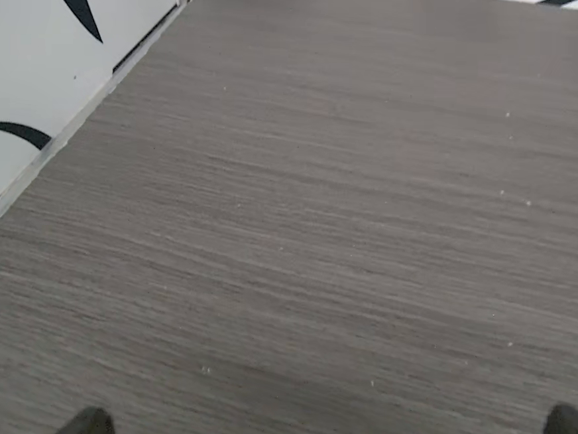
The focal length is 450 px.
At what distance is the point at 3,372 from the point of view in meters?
0.204

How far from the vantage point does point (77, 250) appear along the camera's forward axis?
243 millimetres

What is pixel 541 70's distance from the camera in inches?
13.02

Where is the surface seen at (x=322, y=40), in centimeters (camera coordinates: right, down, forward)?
(2.9, -13.9, 36.3)

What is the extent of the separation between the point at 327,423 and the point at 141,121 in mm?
218

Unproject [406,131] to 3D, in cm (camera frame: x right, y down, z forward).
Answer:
(8.0, -5.4, 29.2)

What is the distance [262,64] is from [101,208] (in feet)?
0.529

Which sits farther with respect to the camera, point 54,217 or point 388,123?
point 388,123

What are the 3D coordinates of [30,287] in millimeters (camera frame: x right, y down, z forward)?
(-128, 32, 230)

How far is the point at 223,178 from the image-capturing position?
0.891ft

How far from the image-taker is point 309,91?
0.323 m

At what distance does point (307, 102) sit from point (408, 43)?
4.43 inches

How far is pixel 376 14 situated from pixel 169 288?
0.962 feet

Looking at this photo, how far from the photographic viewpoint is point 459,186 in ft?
0.847

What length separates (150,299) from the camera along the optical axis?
8.75 inches

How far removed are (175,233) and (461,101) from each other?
0.700 feet

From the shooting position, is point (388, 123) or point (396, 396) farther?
point (388, 123)

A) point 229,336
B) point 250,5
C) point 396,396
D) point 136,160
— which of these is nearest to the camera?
point 396,396

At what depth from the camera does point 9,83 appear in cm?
32.4

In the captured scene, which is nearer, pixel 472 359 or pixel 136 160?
pixel 472 359

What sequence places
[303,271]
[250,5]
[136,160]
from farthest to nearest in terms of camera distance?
[250,5], [136,160], [303,271]

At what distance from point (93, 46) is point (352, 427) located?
0.364 metres

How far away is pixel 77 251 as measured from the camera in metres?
0.242
